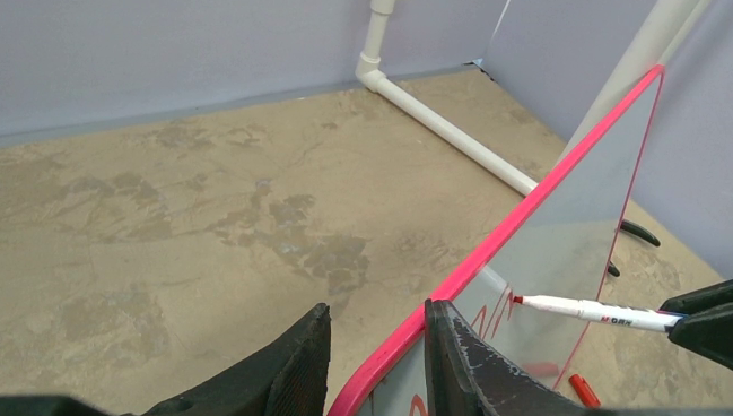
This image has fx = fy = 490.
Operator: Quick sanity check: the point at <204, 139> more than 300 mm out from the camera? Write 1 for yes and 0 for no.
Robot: 1
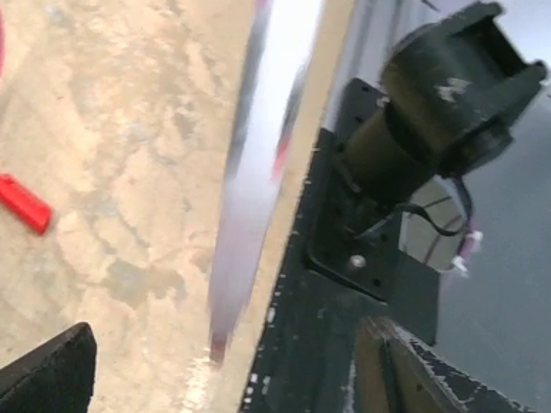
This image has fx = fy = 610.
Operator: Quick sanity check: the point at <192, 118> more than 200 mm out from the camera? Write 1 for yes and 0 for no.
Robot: 1
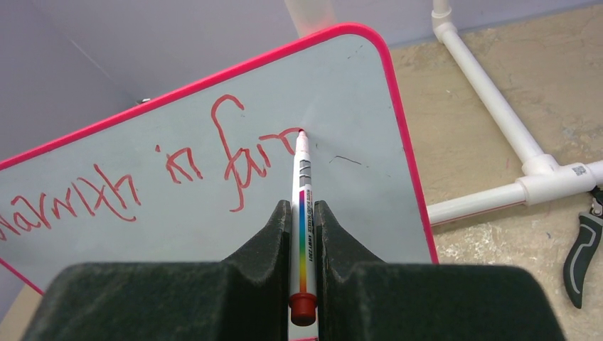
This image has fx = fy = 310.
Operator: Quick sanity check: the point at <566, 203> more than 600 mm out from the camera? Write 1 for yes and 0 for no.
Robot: 0
